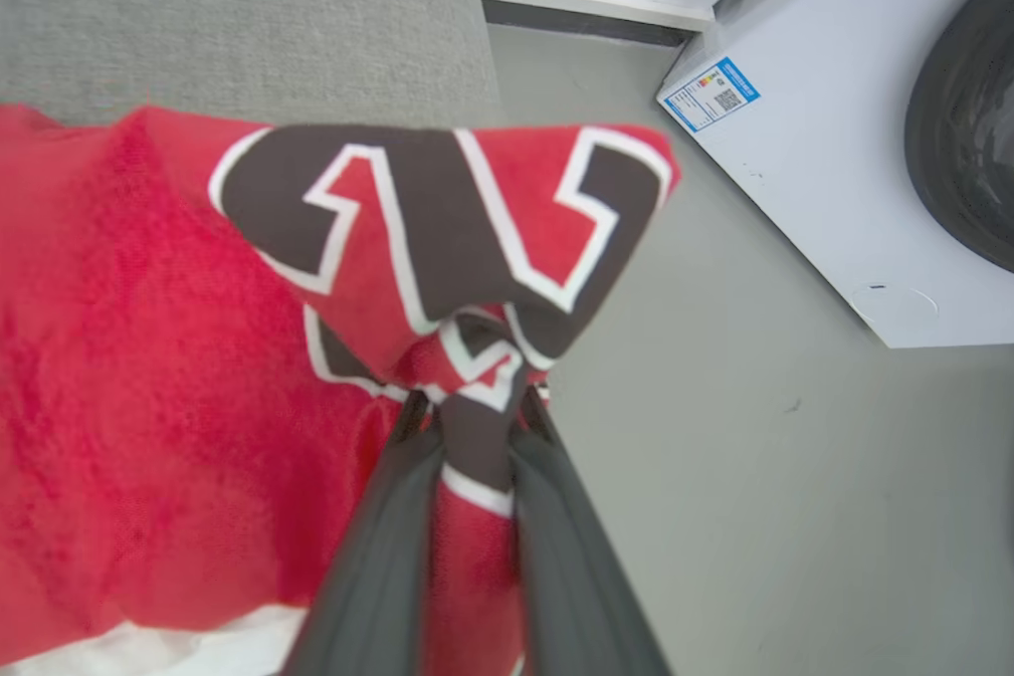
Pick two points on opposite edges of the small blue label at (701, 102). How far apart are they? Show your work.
Actual size ≈ 10.7 cm
Edges: (678, 118), (743, 76)
Apparent size = √((743 - 678)² + (118 - 76)²) = 77 px
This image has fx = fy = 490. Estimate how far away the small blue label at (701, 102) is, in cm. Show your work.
Depth = focal length · actual size / apparent size = 490 · 10.7 / 77 = 68.1 cm
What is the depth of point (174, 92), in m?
0.17
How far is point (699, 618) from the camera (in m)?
0.64
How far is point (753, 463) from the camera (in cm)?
80.3
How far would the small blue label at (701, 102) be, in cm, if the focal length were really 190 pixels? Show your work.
Depth = focal length · actual size / apparent size = 190 · 10.7 / 77 = 26.4 cm
